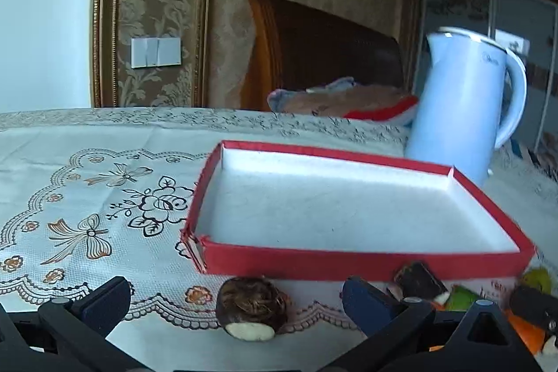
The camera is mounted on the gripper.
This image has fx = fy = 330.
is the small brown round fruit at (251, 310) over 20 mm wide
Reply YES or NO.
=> YES
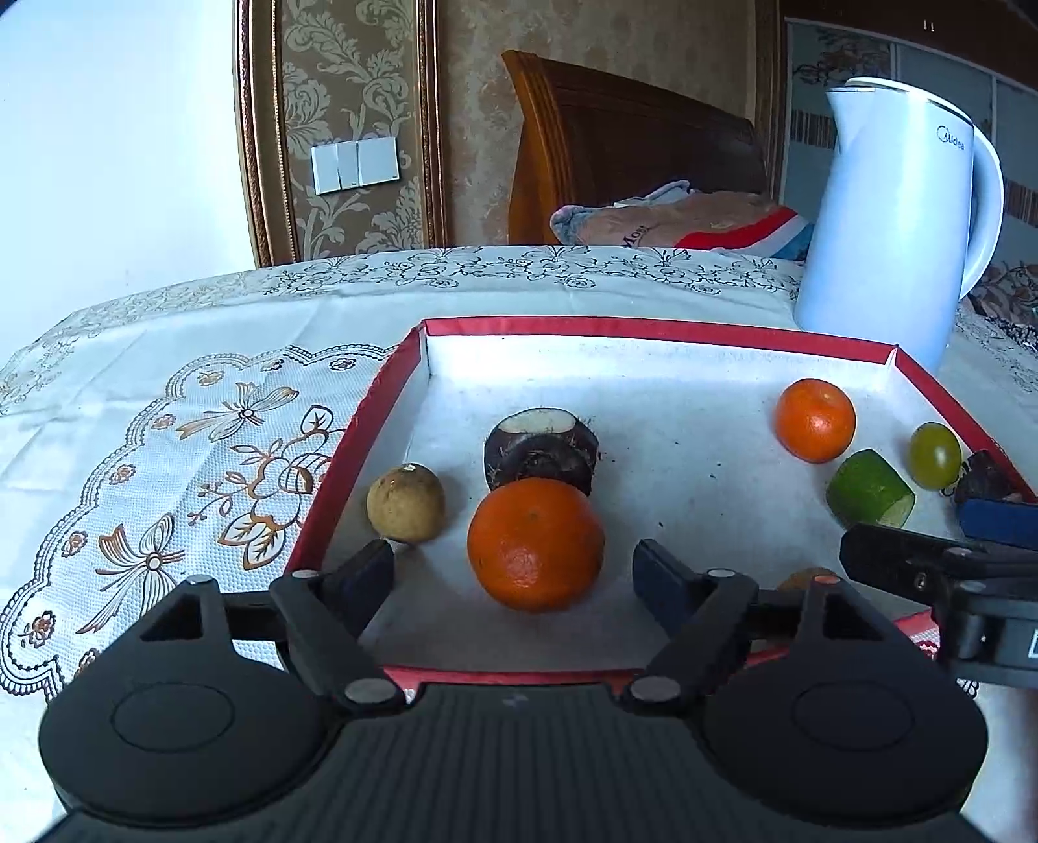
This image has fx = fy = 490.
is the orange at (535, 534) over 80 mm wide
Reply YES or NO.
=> NO
